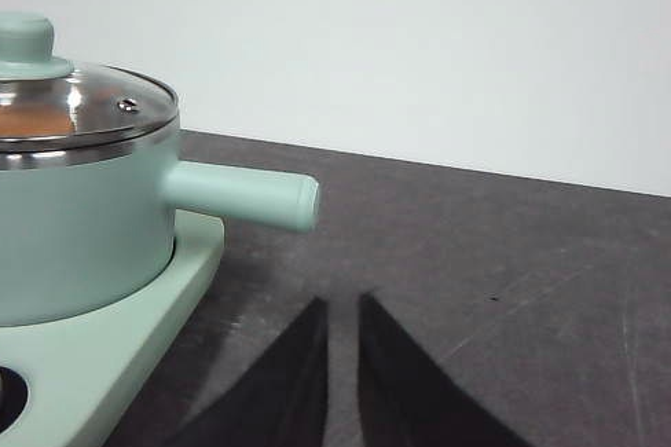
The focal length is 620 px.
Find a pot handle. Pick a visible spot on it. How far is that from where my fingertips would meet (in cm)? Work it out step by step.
Where the fingertips would meet: pixel (346, 317), depth ~ 12.3 cm
Pot handle: pixel (264, 197), depth ~ 32.2 cm
Ahead = object depth - fingertip depth = 32.2 - 12.3 = 19.9 cm
Right of the fingertips ~ -4.1 cm
Down from the fingertips ~ -1.5 cm
Distance = sqrt(ahead**2 + right**2 + down**2) = sqrt(19.9**2 + (-4.1)**2 + (-1.5)**2) = 20.4 cm
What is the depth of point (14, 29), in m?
0.31
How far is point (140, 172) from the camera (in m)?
0.31
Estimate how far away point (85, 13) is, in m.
0.75
